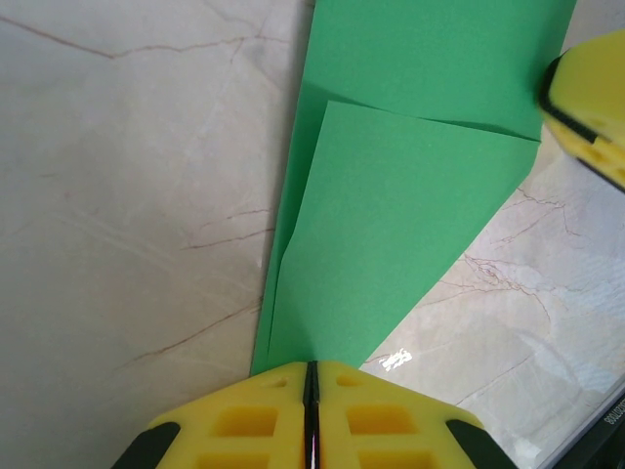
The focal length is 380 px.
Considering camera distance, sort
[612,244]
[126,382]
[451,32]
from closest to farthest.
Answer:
[126,382] < [451,32] < [612,244]

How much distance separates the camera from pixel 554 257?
15.9 centimetres

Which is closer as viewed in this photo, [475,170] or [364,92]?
[364,92]

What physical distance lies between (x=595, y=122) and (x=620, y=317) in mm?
204

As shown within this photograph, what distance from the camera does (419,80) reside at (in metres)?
0.086

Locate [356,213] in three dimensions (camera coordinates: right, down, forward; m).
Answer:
(0.011, -0.005, 0.086)

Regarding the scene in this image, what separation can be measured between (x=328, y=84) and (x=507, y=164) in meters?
0.070

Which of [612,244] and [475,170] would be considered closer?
[475,170]

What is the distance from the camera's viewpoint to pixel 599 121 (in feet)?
0.321

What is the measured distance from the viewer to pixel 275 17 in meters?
0.066

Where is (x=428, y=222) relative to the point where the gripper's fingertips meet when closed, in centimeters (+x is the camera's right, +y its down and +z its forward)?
(3.1, -3.9, 0.8)

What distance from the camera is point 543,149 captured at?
0.430ft

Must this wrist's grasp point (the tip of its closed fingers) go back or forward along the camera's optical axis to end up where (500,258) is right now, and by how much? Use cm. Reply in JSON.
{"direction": "forward", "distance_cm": 4.0}

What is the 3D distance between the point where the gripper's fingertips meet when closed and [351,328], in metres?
0.016

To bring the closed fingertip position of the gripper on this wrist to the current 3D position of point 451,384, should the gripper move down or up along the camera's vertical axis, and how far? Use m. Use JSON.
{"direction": "down", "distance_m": 0.018}

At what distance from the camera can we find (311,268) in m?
0.083

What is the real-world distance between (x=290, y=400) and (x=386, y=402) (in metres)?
0.017

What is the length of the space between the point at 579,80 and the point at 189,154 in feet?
0.336

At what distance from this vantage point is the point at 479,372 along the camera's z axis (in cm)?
14.7

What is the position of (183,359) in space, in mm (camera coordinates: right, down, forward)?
(-24, 24, 73)

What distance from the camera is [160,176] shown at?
0.062m

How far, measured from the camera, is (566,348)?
0.650 feet

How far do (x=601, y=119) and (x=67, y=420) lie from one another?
0.440ft

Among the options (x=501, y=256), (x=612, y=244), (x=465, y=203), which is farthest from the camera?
(x=612, y=244)

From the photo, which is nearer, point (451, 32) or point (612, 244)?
point (451, 32)

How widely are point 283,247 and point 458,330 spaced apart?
0.081m

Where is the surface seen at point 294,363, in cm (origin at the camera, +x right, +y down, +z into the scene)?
(-0.3, 2.9, 8.5)
